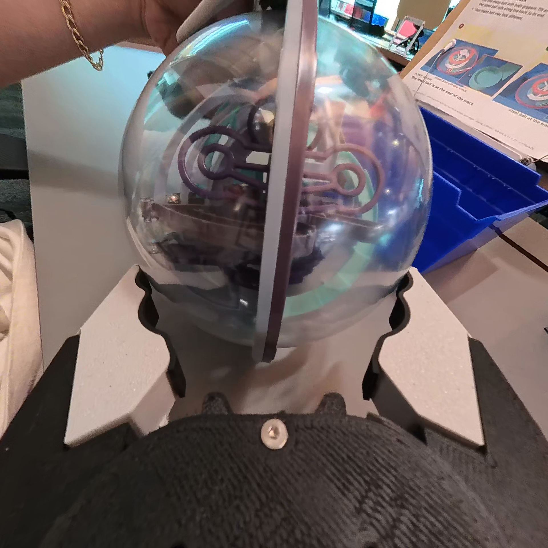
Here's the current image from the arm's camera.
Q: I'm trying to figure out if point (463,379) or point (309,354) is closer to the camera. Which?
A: Point (463,379).
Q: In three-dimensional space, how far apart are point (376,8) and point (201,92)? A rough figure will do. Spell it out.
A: Five hundred forty-one centimetres.
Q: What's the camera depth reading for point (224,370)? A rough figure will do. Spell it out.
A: Sixteen centimetres.
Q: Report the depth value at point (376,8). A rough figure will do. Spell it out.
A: Three hundred forty-five centimetres.
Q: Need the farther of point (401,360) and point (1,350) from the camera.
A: Point (1,350).
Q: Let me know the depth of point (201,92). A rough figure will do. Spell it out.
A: Eight centimetres.
